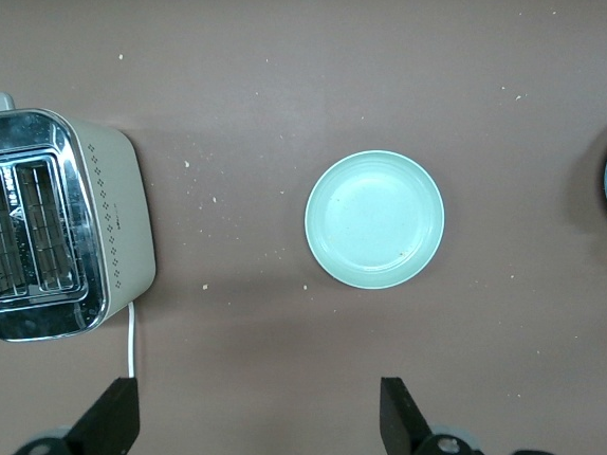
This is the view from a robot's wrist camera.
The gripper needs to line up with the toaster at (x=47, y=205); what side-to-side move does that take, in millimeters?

258 to the left

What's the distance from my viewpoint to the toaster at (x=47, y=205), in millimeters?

455

